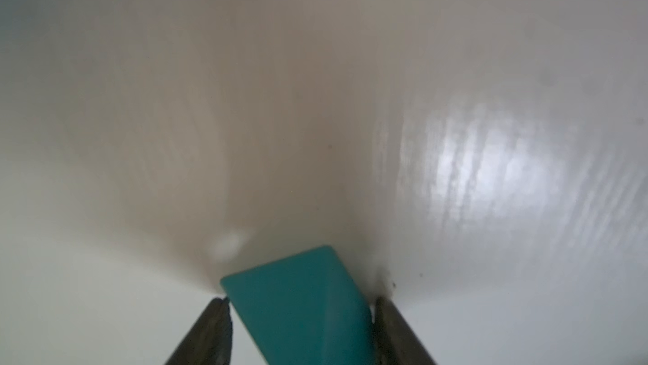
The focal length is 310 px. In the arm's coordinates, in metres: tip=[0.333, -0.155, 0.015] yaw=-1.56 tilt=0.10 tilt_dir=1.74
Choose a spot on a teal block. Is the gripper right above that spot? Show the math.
Teal block: at (298, 300)
Going straight down, the gripper lands at: (303, 301)
Error right in the image ≈ -0.001 m
Error up in the image ≈ 0.016 m
Image right, in the arm's axes = (cos(yaw), sin(yaw)) = (cos(-1.56), sin(-1.56)) = (0.011, -1.000)
Image up, in the arm's axes = (-sin(yaw), cos(yaw)) = (1.000, 0.011)
Move = error right · image right + error up · image up = -0.001 · (0.011, -1.000) + 0.016 · (1.000, 0.011) = (0.016, 0.001) m
New position = tip + move = (0.333, -0.155) + (0.016, 0.001) = (0.349, -0.154) m
Distance to move = √(0.016² + 0.001²) = 0.016 m
Lined up (within 0.02 m)? 0.016 < 0.02, so yes
